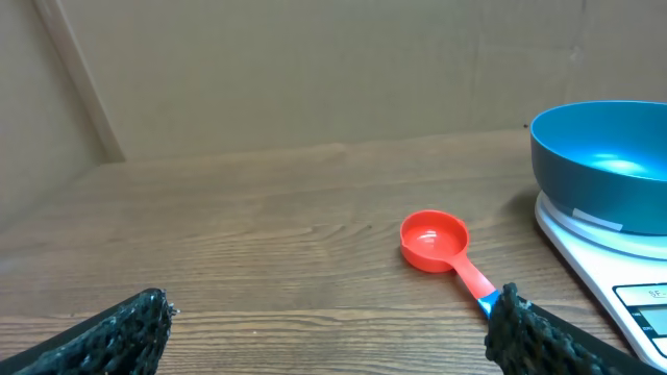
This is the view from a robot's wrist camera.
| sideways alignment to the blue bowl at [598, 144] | right: 285 millimetres |
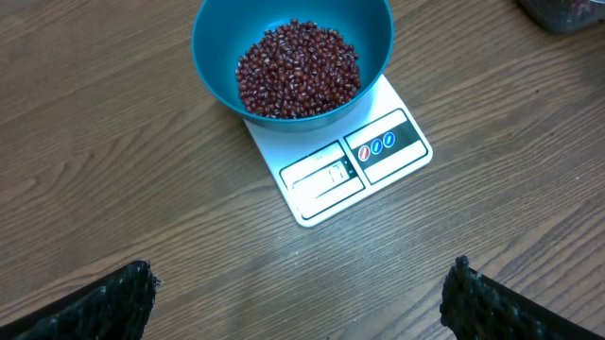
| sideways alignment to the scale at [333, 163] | right: 30 millimetres |
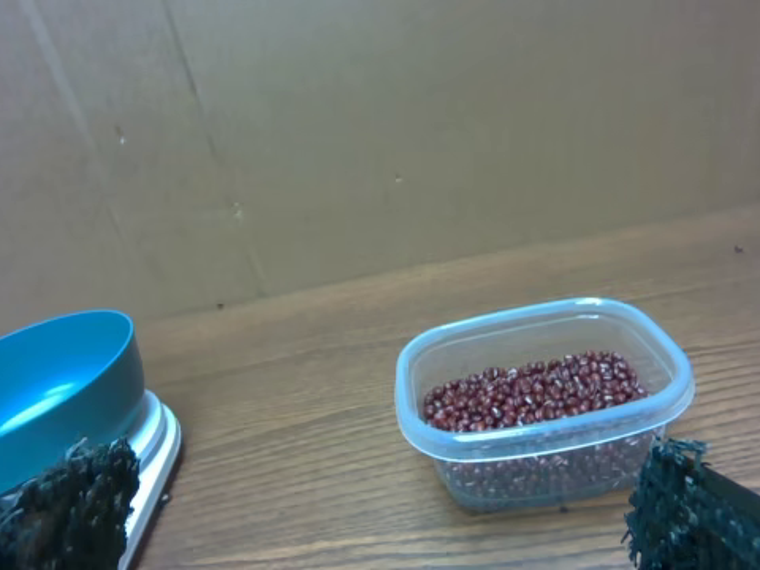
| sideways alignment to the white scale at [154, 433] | left: 175 millimetres |
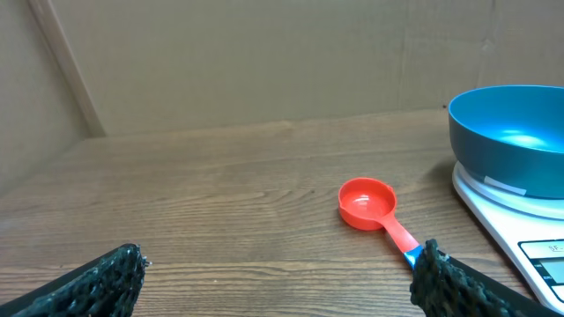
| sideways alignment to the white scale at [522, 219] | right: 232 millimetres |
